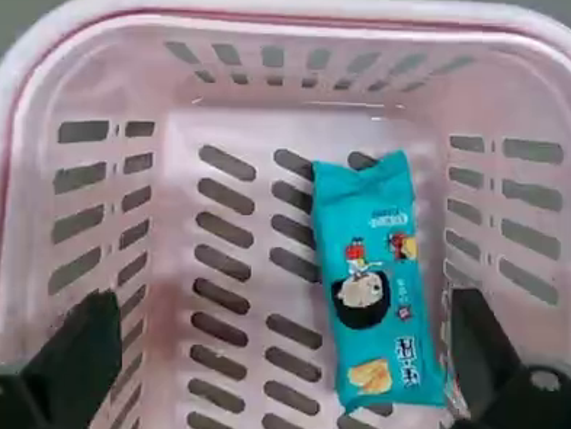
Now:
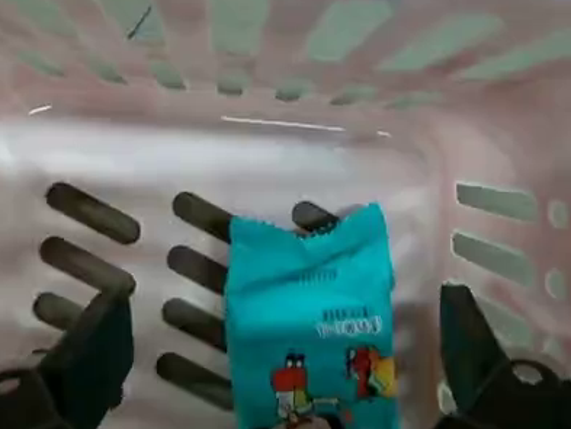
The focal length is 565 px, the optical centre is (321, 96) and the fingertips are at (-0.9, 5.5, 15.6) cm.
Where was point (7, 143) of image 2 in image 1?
[177, 123]
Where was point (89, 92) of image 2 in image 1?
[226, 90]
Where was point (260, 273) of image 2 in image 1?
[334, 192]
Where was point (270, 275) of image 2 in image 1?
[340, 193]
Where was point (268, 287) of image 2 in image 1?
[338, 200]
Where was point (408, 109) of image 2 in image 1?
[413, 92]
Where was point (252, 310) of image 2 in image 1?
[330, 214]
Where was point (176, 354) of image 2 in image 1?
[282, 248]
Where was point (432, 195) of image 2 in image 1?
[434, 143]
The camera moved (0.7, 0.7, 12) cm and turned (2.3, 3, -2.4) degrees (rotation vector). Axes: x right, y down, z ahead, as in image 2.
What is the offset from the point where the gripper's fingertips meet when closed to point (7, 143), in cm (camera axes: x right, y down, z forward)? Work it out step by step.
In image 1: (177, 123)
Lens distortion: small
Without the rotation = (177, 123) rotated by (-2.3, -3, 2.4) degrees = (143, 140)
Parallax in x = 143 − 7 = 136 px
Pixels from centre = 143 − 321 = -178 px
Depth = (focal length × move right − pixels from centre × move ahead) / parallax = (565 × 0.7 − (-178) × 12) / 136 = (395.5 − (-2136)) / 136 = 2531.5 / 136 = 18.6 cm
Right of the camera = (x − centre x) × depth / focal length = (7 − 321) × 18.6 / 565 = -10.3 cm
Down from the camera = (y − centre y) × depth / focal length = (143 − 96) × 18.6 / 565 = 1.5 cm
Offset = (right, down, depth) − fingertips = (-10.3, 1.5, 18.6) − (-0.9, 5.5, 15.6) = (-9.4, -4.0, 3.0) cm
If I closed now, would that point be between the fingertips? no
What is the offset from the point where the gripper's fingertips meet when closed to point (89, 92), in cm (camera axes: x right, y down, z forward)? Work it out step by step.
In image 1: (226, 90)
Lens distortion: small
Without the rotation = (226, 90) rotated by (-2.3, -3, 2.4) degrees = (195, 108)
Parallax in x = 195 − 89 = 106 px
Pixels from centre = 195 − 321 = -126 px
Depth = (focal length × move right − pixels from centre × move ahead) / parallax = (565 × 0.7 − (-126) × 12) / 106 = (395.5 − (-1512)) / 106 = 1907.5 / 106 = 18.0 cm
Right of the camera = (x − centre x) × depth / focal length = (89 − 321) × 18.0 / 565 = -7.4 cm
Down from the camera = (y − centre y) × depth / focal length = (92 − 96) × 18.0 / 565 = -0.1 cm
Offset = (right, down, depth) − fingertips = (-7.4, -0.1, 18.0) − (-0.9, 5.5, 15.6) = (-6.5, -5.6, 2.4) cm
If I closed now, would that point be between the fingertips? no
